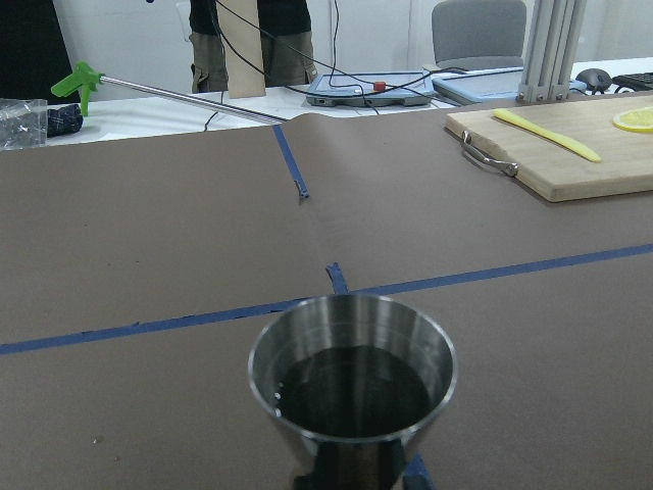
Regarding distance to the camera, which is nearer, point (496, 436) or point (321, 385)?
point (321, 385)

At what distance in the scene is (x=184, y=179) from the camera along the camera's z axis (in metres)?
0.506

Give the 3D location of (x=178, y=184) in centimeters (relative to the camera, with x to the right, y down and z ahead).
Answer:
(-15.6, -6.6, 49.6)

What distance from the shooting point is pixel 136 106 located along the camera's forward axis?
1169mm

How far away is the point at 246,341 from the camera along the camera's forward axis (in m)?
0.288

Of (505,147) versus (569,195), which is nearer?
(569,195)

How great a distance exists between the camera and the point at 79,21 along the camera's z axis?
2.125 meters

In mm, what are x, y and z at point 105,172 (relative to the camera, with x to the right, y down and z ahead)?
(-248, -85, 531)

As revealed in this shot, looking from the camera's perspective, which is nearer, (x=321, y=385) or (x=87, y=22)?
(x=321, y=385)

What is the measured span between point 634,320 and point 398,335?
0.636 ft

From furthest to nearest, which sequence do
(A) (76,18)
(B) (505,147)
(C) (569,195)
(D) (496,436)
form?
(A) (76,18)
(B) (505,147)
(C) (569,195)
(D) (496,436)

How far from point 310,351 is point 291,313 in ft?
0.057

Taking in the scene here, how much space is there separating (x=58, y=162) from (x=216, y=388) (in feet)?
1.432

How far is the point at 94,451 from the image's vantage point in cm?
22.7

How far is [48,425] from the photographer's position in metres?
0.241

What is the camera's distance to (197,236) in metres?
0.400

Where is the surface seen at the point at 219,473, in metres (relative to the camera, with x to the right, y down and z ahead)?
(-0.049, 0.102, 0.215)

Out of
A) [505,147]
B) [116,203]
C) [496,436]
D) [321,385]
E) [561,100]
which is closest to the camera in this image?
[321,385]

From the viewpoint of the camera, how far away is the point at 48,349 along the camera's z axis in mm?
288

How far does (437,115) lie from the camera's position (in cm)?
66.6

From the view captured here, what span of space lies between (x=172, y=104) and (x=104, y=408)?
1057mm

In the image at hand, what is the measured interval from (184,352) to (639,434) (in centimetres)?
24.1

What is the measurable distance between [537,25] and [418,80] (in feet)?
1.744
